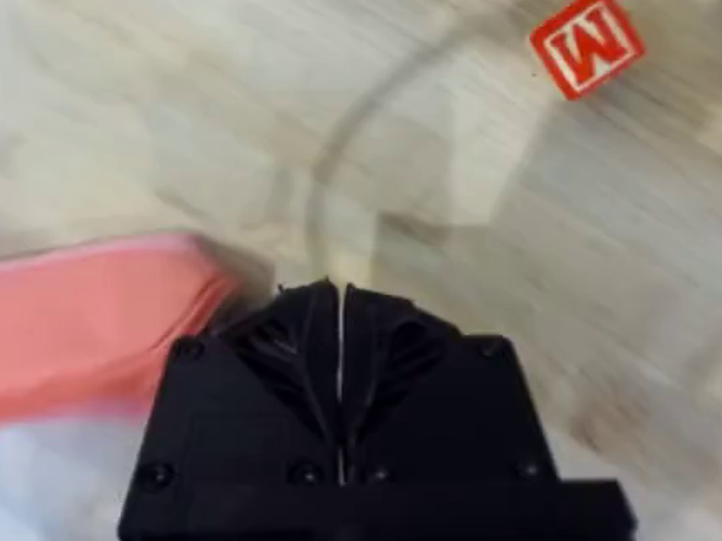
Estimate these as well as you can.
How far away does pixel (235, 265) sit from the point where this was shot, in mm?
307mm.
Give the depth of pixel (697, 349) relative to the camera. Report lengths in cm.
27.6cm.
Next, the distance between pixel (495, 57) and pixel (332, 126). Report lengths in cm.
7.5cm.
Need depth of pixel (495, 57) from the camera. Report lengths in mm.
252mm.
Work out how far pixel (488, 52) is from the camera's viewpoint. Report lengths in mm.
253mm.
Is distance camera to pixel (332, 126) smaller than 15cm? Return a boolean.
False
